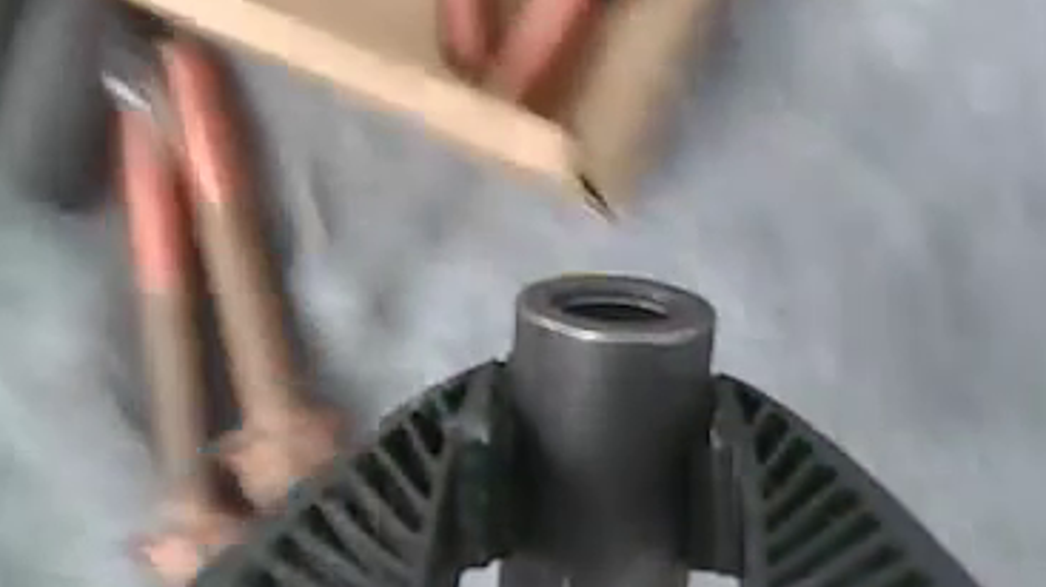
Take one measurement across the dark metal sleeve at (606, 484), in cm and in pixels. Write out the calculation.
Actual span: about 1.6 cm
Endpoints: (513, 481), (684, 487)
Span in the image = sqrt((684 - 513)^2 + (487 - 481)^2) = 171 px
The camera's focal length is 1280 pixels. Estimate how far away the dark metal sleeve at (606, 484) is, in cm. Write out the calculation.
Depth = focal length * actual span / span in the image = 1280 * 1.6 / 171 = 12.0 cm
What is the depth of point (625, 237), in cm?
20.5
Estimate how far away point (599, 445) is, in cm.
11.4
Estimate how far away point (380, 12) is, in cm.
21.5
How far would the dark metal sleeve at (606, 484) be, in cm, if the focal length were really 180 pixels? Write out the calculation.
Depth = focal length * actual span / span in the image = 180 * 1.6 / 171 = 1.7 cm
